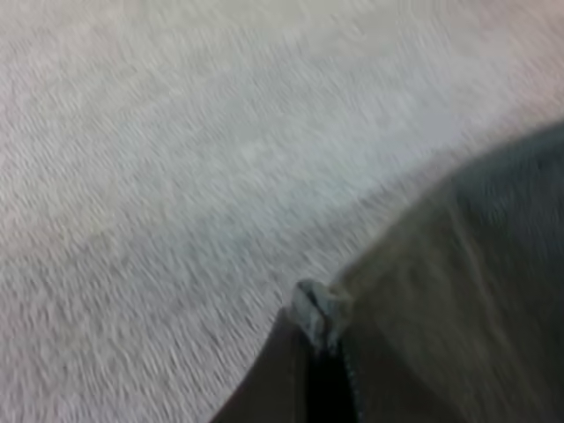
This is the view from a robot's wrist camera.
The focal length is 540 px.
(1) Is the gap between the camera and pixel [179, 394] smaller than 9 centimetres? Yes or no?
Solution: No.
(2) Tell me whether pixel [158, 278] is closer to the camera than pixel [512, 91]. Yes or no?
Solution: Yes.
(3) For this photo, is pixel [390, 106] or pixel [25, 262] closer to the camera?
Solution: Pixel [25, 262].
(4) What's the length of the vector from pixel [281, 106] to pixel [25, 262]? Round it. Spell it out.
Solution: Thirteen centimetres.
(5) Length of the straight line joining pixel [158, 278] and pixel [390, 106]? Round it. Spell it out.
Solution: Fourteen centimetres.
(6) How far into the scene is pixel [45, 34], counting from the camera? Round it. Spell it out.
Solution: Twenty-six centimetres.
(7) Report the depth value at pixel [281, 106]. Round it. Spell it out.
Solution: Twenty-six centimetres.
